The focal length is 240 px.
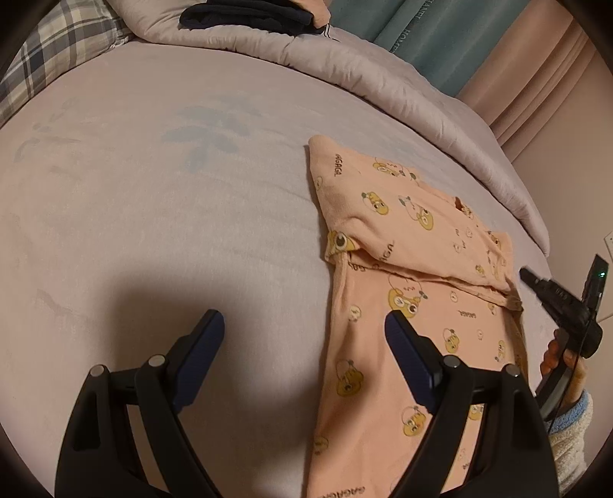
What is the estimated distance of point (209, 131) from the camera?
0.18 metres

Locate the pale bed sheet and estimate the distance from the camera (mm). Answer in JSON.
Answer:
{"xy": [172, 191], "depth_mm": 141}

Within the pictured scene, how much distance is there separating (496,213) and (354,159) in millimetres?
451

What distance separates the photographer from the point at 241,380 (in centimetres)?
10.6

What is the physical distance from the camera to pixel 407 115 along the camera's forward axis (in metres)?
0.39

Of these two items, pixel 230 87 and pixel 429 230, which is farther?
pixel 230 87

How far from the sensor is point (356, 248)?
155mm

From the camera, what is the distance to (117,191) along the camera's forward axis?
12.1cm

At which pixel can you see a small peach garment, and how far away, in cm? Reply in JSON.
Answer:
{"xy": [414, 276], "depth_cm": 18.6}

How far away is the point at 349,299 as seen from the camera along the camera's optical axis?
0.15 meters

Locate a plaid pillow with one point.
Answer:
(57, 50)

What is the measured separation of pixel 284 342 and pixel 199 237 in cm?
8.1

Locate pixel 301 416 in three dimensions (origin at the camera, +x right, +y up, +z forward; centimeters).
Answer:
(-0.3, -9.1, 10.6)

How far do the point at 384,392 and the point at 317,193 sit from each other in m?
0.16

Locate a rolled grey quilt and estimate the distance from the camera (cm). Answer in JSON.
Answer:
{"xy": [345, 64], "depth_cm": 34.4}

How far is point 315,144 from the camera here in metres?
0.21

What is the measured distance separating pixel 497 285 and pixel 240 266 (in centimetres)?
30.7

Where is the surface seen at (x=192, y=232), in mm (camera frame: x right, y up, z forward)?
(-71, 12, 134)

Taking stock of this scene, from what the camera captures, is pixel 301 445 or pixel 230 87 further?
pixel 230 87

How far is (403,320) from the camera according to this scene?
0.328 feet

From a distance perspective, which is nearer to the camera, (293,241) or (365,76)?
(293,241)
